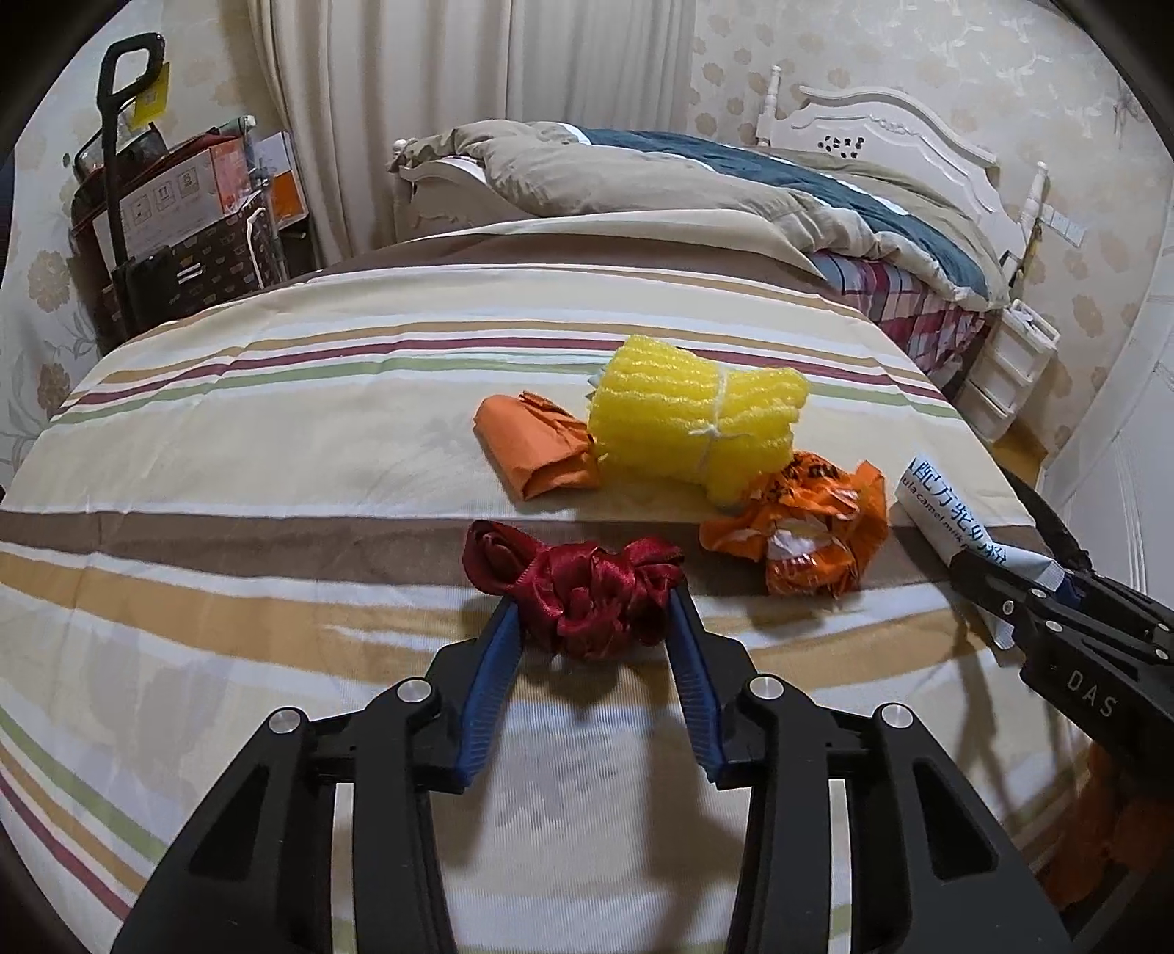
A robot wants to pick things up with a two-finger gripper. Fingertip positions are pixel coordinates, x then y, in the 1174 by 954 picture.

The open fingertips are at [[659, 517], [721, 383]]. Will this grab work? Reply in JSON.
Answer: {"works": true}

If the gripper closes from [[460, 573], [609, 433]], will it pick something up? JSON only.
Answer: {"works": false, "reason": "finger_hits_object"}

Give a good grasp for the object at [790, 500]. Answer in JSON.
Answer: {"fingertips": [[750, 590], [819, 445]]}

